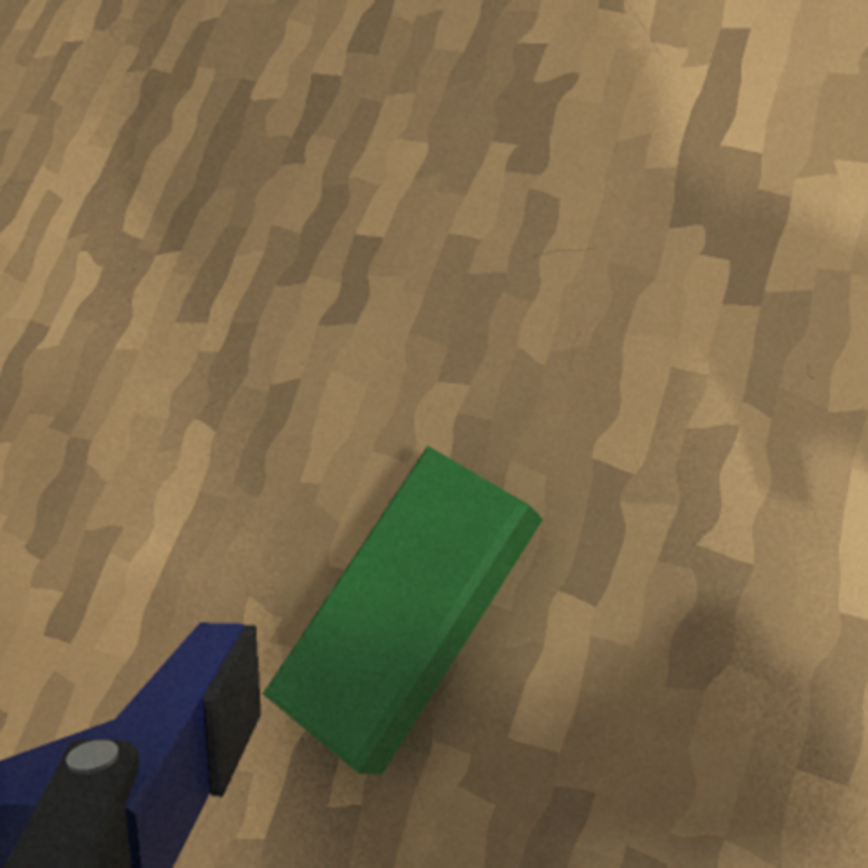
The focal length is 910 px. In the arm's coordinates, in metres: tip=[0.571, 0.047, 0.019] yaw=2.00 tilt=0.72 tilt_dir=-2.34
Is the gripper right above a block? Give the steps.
Block: pixel (402, 612)
Going straight down, the gripper lands at: (634, 707)
Error right in the image ≈ -0.040 m
Error up in the image ≈ 0.016 m
Image right, in the arm's axes = (cos(yaw), sin(yaw)) = (cos(2.00), sin(2.00)) = (-0.416, 0.909)
Image up, in the arm's axes = (-sin(yaw), cos(yaw)) = (-0.909, -0.416)
Move = error right × image right + error up × image up = -0.040 × (-0.416, 0.909) + 0.016 × (-0.909, -0.416) = (0.002, -0.043) m
Goal = tip + move = (0.571, 0.047) + (0.002, -0.043) = (0.573, 0.004) m
Distance to move = √(0.002² + (-0.043)²) = 0.043 m
Lined up (within 0.02 m)? 0.043 ≥ 0.02, so no
